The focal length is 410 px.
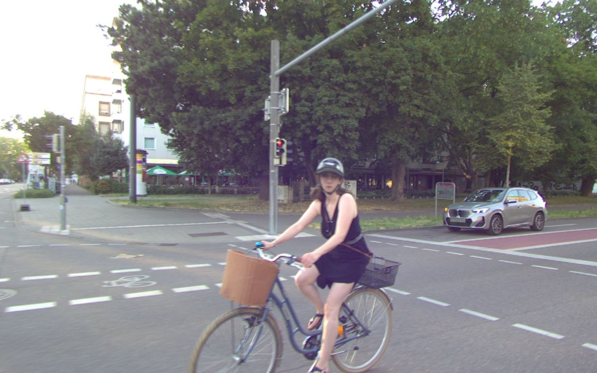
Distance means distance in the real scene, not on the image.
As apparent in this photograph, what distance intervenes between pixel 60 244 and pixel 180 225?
5178mm

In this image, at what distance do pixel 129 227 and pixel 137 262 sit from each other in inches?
266

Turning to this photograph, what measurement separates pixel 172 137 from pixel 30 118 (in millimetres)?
23608

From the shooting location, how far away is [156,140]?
2017 inches

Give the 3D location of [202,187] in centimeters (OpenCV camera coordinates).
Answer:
(-1056, 11, 4418)

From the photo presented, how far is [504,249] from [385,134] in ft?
35.2

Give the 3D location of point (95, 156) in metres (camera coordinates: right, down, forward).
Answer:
(-20.23, -2.90, 39.74)

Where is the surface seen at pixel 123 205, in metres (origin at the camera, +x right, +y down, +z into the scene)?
(-10.16, 1.04, 23.19)

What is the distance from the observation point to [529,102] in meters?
19.8

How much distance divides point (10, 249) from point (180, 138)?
16875 millimetres

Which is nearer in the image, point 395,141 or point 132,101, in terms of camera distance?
point 395,141

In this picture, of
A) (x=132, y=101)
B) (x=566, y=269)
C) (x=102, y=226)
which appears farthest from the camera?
(x=132, y=101)

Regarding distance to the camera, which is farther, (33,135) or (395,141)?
(33,135)

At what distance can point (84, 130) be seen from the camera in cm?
4973

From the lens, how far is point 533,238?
1225cm

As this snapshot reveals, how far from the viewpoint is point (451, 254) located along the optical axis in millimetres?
9470

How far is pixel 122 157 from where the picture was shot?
40.2m

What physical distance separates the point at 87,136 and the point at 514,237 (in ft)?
166

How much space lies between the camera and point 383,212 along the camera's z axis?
70.4ft

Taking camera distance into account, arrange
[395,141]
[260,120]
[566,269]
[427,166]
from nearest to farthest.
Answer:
[566,269]
[260,120]
[395,141]
[427,166]

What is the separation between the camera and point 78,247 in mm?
9978

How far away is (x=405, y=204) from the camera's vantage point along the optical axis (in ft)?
81.2
